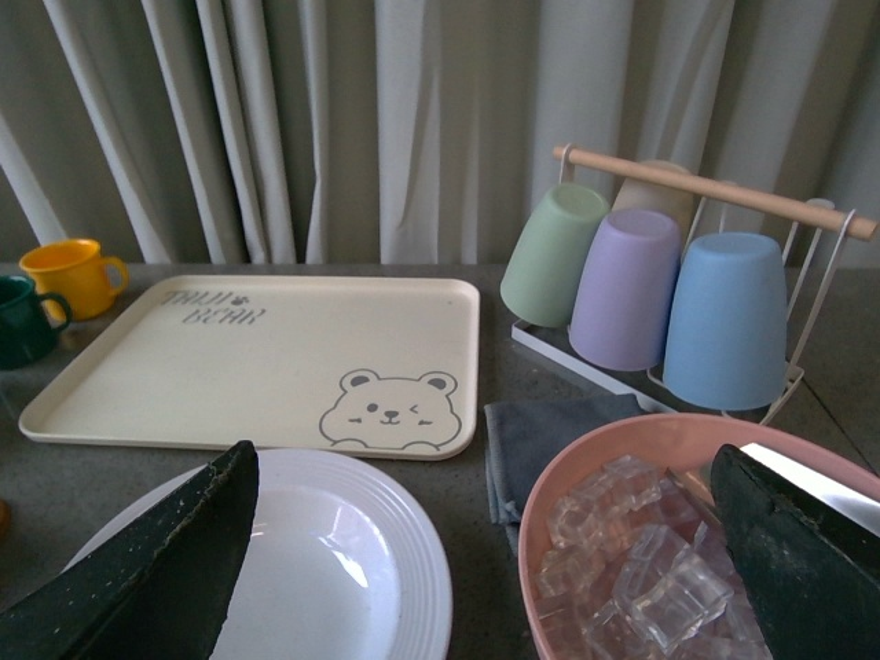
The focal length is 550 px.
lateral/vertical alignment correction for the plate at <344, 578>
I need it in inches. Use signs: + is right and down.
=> [-2.6, 8.6]
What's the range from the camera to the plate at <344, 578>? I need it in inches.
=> 12.8
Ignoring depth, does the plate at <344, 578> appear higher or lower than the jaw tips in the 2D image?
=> lower
